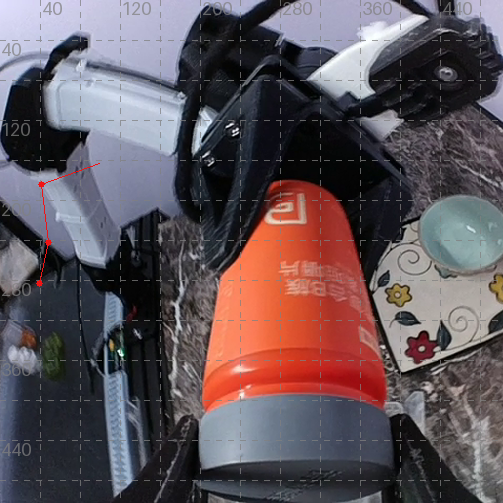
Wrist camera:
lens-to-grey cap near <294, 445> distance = 2.6 inches.
